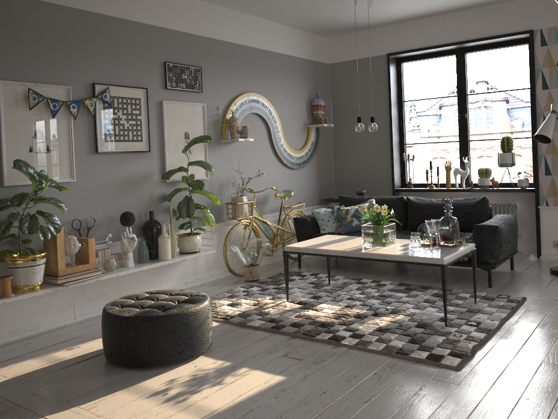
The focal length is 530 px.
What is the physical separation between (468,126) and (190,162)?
3.65 metres

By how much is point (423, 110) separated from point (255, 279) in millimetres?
35516

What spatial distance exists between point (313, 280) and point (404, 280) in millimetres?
909

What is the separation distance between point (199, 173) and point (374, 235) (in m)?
2.08

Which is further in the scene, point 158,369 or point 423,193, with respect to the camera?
point 423,193

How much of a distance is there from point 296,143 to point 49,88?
345 cm

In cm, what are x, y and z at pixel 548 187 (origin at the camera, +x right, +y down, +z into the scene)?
(309, -25, 605)

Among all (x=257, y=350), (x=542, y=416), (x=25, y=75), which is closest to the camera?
(x=542, y=416)

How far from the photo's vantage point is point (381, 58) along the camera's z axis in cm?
710

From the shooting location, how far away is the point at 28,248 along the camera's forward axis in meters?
3.95

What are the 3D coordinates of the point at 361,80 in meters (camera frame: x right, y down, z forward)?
(1.16, -1.80, 7.32)

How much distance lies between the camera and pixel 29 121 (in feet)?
13.5

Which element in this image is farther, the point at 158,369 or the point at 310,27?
the point at 310,27

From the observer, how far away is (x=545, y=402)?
8.96 ft

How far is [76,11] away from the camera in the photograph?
442 centimetres

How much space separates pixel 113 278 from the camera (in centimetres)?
483

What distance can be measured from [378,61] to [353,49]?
1.46 ft

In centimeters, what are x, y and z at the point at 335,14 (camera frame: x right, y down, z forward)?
(68, -237, 629)

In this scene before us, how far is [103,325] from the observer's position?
3530mm

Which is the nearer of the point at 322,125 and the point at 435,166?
the point at 322,125

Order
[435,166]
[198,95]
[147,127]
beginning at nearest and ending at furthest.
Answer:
[147,127]
[198,95]
[435,166]

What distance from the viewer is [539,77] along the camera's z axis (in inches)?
234

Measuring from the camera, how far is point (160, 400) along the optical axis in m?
2.98
